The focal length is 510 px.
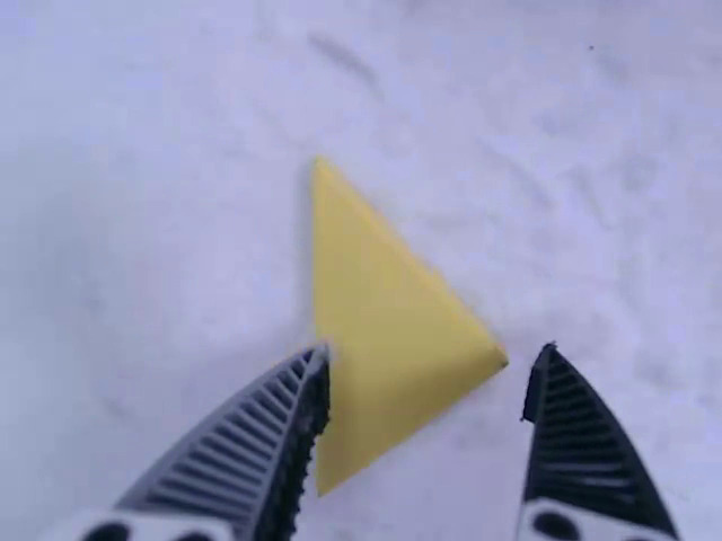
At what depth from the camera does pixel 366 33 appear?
0.375 ft

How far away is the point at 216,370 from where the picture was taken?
0.15 metres

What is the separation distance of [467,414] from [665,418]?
54 mm

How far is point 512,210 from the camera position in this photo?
125 millimetres

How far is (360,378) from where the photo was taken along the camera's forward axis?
0.420 feet

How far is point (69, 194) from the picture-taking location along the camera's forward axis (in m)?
0.14

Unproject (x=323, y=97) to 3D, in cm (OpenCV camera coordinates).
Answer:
(-0.9, -4.1, 12.0)

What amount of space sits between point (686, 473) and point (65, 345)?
0.19 m

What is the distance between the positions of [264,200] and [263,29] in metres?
0.04

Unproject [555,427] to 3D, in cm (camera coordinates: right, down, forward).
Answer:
(3.6, 2.9, 9.4)

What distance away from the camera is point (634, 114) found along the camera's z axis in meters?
0.12

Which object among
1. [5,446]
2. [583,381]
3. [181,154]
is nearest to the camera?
[583,381]

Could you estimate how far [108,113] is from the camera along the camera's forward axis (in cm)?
12.6

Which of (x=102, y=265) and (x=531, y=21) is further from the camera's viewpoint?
(x=102, y=265)

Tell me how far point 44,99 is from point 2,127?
1.5cm

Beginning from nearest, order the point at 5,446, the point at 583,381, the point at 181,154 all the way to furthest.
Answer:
the point at 583,381
the point at 181,154
the point at 5,446

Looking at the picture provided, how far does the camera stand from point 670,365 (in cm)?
13.6

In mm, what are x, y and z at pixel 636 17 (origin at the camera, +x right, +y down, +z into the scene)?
(59, -54, 108)

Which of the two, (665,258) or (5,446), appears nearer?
(665,258)

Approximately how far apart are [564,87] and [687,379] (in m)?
0.09

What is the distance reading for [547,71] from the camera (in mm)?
114

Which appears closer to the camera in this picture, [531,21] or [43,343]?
[531,21]

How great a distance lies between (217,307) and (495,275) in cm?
7.7
